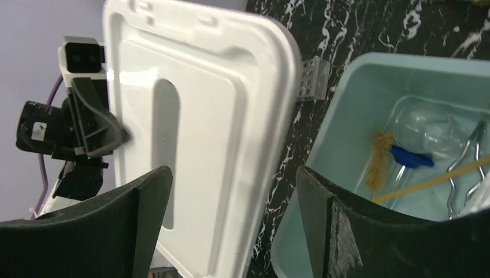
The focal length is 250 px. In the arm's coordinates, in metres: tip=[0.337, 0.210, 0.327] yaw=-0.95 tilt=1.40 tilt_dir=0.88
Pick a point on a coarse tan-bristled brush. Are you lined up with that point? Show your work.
Coarse tan-bristled brush: pixel (383, 138)
Where the gripper would land, going straight down: (438, 205)
Gap right in the picture ≈ -0.018 m
Gap up in the picture ≈ 0.082 m
Picture right, in the arm's axes = (cos(yaw), sin(yaw)) = (cos(-0.95), sin(-0.95)) = (0.582, -0.813)
Picture up, in the arm's axes = (-sin(yaw), cos(yaw)) = (0.813, 0.582)
Move = gap right × picture right + gap up × picture up = -0.018 × (0.582, -0.813) + 0.082 × (0.813, 0.582) = (0.056, 0.062) m
Target = tip + move = (0.337, 0.210) + (0.056, 0.062) = (0.393, 0.272) m
Length of the move = √(0.056² + 0.062²) = 0.084 m
Lined up (within 0.02 m)? 0.084 ≥ 0.02, so no
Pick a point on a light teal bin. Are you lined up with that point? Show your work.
Light teal bin: pixel (386, 79)
Where the gripper would land, going straight down: (438, 205)
Gap right in the picture ≈ 0.022 m (measured parallel to the ground, though from here the point appears left of the landing spot)
Gap up in the picture ≈ 0.129 m
Picture right, in the arm's axes = (cos(yaw), sin(yaw)) = (cos(-0.95), sin(-0.95)) = (0.582, -0.813)
Picture up, in the arm's axes = (-sin(yaw), cos(yaw)) = (0.813, 0.582)
Move = gap right × picture right + gap up × picture up = 0.022 × (0.582, -0.813) + 0.129 × (0.813, 0.582) = (0.118, 0.057) m
Target = tip + move = (0.337, 0.210) + (0.118, 0.057) = (0.455, 0.267) m
Length of the move = √(0.118² + 0.057²) = 0.131 m
Lined up (within 0.02 m)? 0.131 ≥ 0.02, so no
